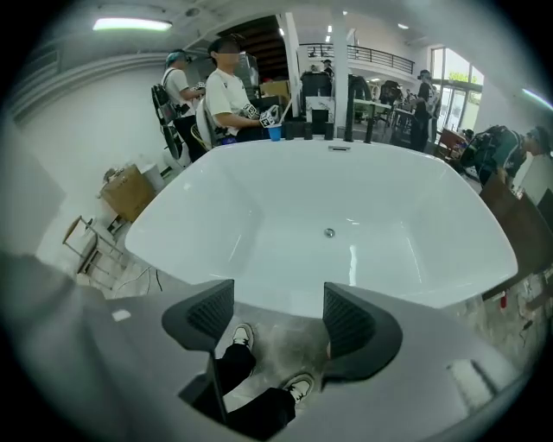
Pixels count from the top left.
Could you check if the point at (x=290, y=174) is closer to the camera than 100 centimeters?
Yes
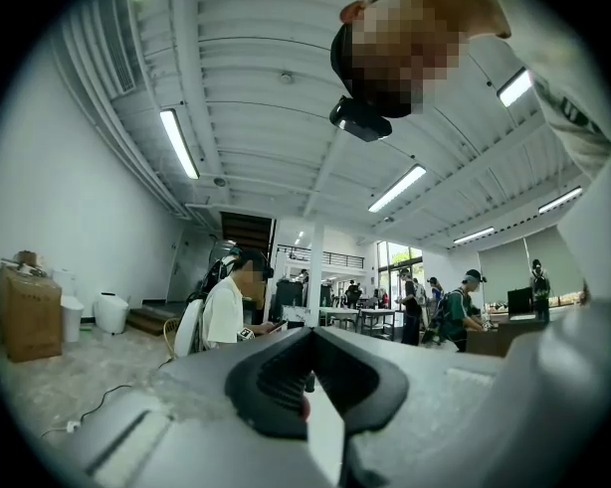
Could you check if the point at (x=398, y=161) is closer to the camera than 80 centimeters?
No
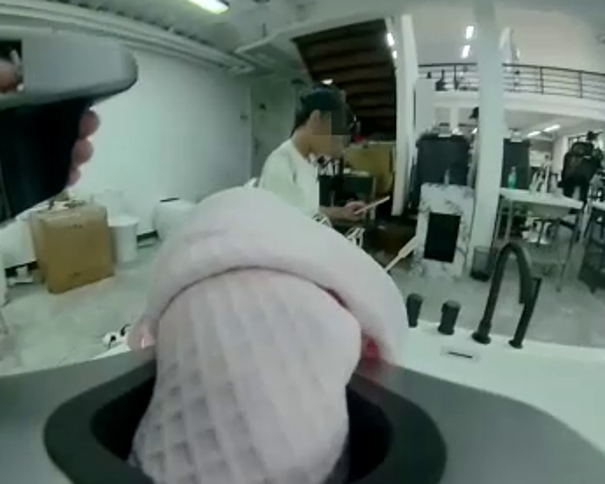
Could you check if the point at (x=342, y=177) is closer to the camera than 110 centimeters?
No
